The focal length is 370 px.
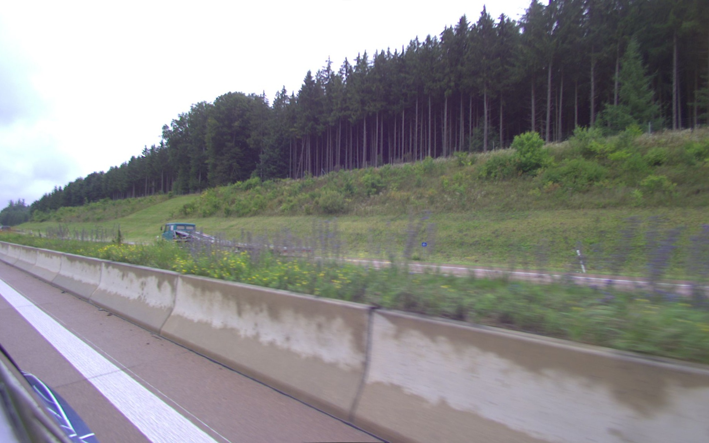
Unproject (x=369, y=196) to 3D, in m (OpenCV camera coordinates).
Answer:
(2.52, -2.82, 46.06)

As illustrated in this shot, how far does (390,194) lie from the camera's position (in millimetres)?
38648

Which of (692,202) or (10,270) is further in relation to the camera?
(692,202)

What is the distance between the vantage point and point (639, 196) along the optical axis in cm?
2472

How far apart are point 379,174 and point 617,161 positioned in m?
28.1

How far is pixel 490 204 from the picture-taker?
106ft

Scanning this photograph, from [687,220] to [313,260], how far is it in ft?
83.9

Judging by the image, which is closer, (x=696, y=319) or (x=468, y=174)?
(x=696, y=319)

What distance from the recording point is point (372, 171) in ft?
179

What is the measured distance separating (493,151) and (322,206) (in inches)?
852

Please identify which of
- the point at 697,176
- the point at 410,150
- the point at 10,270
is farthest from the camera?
the point at 410,150

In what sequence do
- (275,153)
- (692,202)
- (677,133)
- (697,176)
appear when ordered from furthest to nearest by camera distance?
(275,153)
(677,133)
(697,176)
(692,202)

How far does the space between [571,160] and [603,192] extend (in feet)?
15.1

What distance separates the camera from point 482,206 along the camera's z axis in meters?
32.5

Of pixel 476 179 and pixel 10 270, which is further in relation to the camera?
pixel 476 179

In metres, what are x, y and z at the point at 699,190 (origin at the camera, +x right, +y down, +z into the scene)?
(22.70, -1.87, 23.82)

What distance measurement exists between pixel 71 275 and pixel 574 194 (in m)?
31.7

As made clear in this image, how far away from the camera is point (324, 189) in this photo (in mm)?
53702

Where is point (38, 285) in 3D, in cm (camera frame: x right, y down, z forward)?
(-819, 166, 973)

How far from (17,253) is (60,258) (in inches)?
277

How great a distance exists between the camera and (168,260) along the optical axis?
745 cm

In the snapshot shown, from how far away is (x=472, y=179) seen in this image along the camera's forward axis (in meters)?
39.5

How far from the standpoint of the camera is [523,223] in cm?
2721
